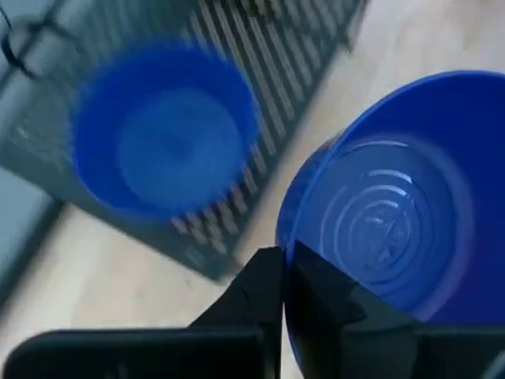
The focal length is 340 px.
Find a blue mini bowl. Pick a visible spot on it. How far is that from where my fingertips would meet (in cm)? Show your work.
Where the fingertips would meet: at (278, 252), depth ≈ 11.0 cm
Blue mini bowl: at (165, 132), depth ≈ 25.3 cm
Forward = object depth - fingertip depth = 25.3 - 11.0 = 14.3 cm
Right of the fingertips ≈ -7.0 cm
Down from the fingertips ≈ -6.4 cm
Straight-line distance = sqrt(forward^2 + right^2 + down^2) = sqrt(14.3^2 + (-7.0)^2 + (-6.4)^2) = 17.2 cm
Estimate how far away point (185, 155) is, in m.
0.248
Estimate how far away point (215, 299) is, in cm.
35.0
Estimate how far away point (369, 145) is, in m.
0.137
